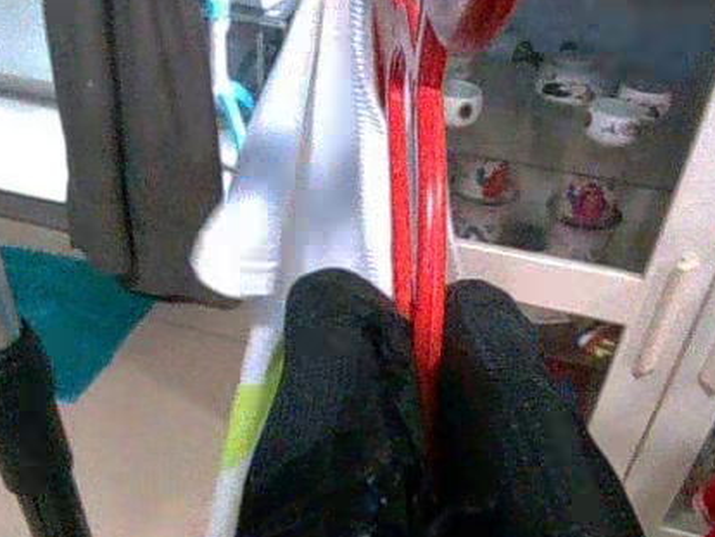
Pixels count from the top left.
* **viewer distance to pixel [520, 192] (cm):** 73.8
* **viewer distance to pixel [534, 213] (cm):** 74.1
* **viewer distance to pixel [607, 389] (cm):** 76.7
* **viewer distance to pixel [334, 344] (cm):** 7.4
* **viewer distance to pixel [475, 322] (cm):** 8.1
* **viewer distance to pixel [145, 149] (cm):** 107.6
